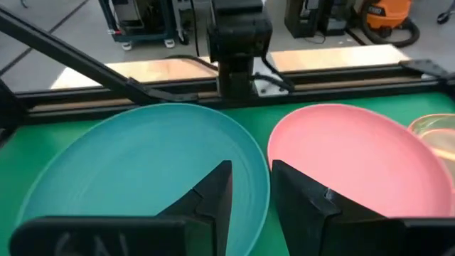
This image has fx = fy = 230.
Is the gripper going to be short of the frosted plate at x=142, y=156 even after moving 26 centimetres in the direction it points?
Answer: no
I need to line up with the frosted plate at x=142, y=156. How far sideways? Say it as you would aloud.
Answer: left by twelve centimetres
